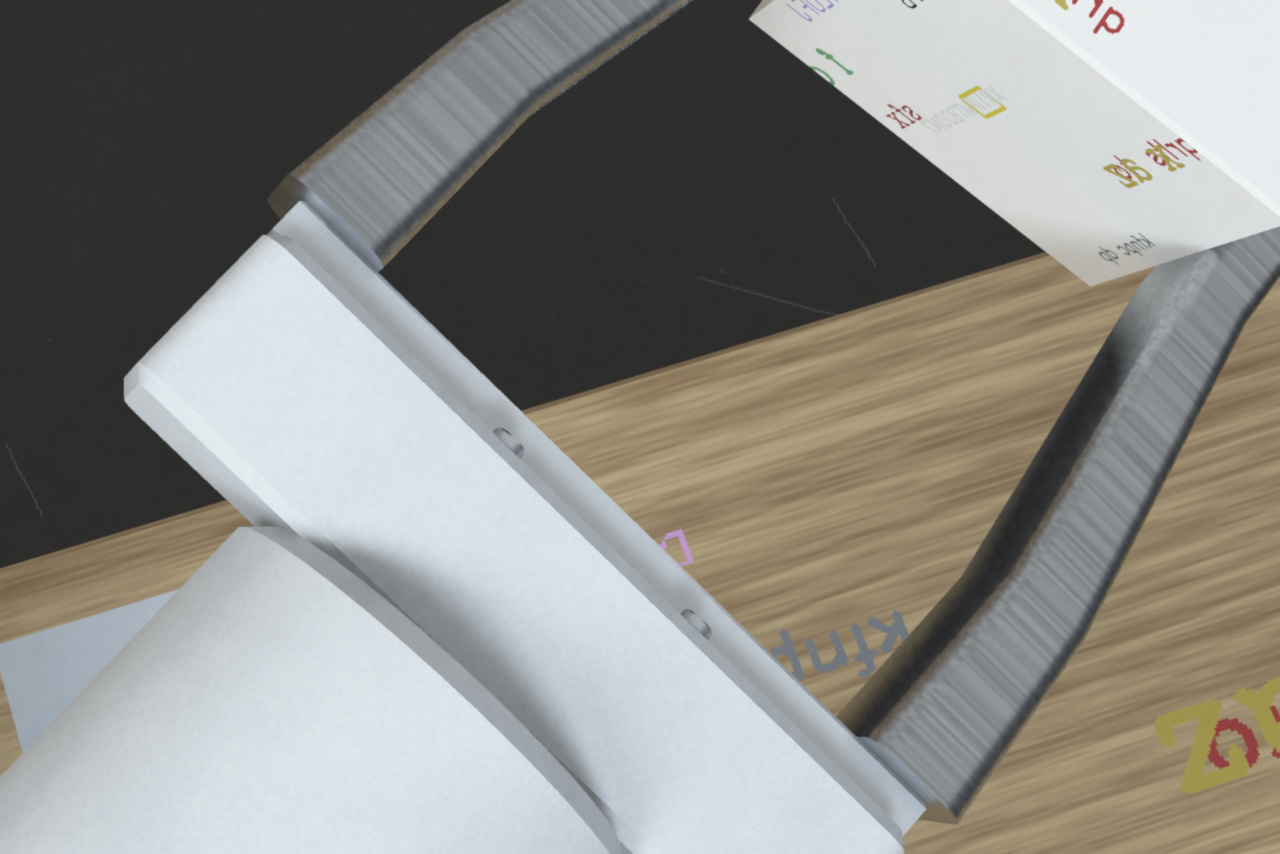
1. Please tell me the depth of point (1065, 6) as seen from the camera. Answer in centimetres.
40.8 cm
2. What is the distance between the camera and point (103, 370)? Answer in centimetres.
135.3 cm
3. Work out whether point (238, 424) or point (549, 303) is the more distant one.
Point (549, 303)
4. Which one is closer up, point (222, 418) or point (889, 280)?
Point (222, 418)
